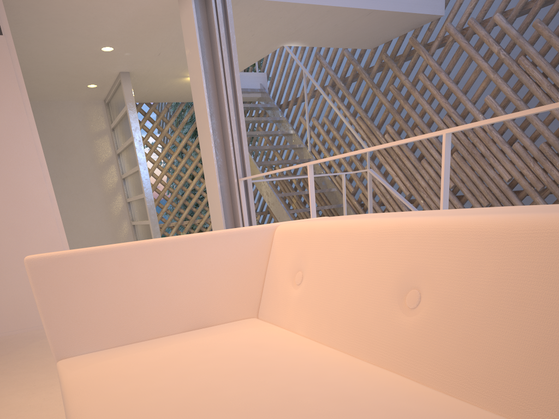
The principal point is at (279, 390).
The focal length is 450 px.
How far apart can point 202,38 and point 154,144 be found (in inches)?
79.8

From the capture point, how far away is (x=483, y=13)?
216cm

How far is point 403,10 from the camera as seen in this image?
7.15ft

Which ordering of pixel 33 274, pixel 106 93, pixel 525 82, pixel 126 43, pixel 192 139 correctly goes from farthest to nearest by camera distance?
pixel 192 139
pixel 106 93
pixel 126 43
pixel 525 82
pixel 33 274

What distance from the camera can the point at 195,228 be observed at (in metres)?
5.31

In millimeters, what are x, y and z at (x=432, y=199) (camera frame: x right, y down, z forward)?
(892, -1107, 2616)

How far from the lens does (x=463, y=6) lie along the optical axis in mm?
3815

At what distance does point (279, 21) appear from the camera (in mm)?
2126

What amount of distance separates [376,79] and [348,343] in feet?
18.2

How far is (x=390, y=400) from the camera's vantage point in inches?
15.5

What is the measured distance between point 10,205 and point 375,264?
1.68m

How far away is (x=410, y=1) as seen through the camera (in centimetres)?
218

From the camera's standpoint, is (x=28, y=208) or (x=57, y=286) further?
(x=28, y=208)

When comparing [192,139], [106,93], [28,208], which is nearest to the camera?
[28,208]

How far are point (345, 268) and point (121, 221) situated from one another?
339 centimetres

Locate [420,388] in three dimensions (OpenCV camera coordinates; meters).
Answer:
(0.13, 0.00, 0.42)

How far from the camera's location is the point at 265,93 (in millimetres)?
3542

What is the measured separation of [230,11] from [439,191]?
1.43 m

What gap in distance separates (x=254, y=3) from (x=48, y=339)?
6.66 ft

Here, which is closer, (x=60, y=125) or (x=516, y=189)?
(x=60, y=125)

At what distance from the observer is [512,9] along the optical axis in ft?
6.85

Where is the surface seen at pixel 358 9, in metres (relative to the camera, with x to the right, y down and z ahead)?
(0.37, -1.77, 2.09)

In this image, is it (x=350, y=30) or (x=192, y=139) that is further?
(x=192, y=139)
